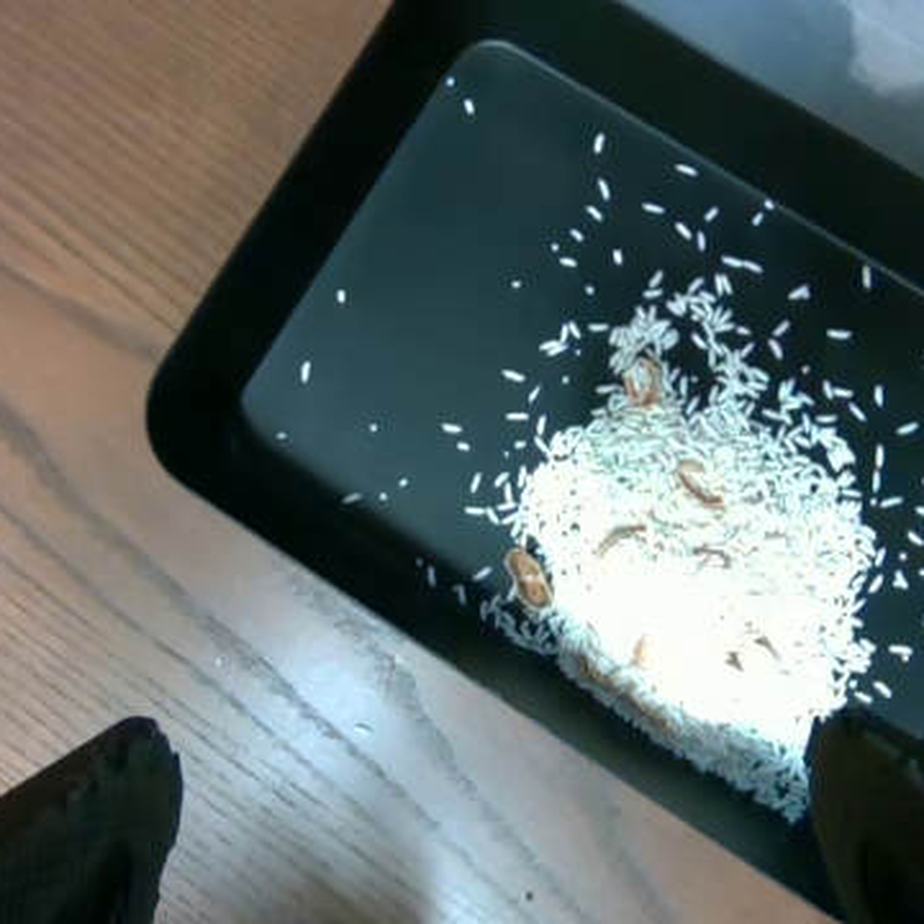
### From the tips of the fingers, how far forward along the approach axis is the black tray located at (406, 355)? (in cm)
19.7 centimetres

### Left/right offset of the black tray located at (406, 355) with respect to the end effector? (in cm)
Left: 2.5 centimetres

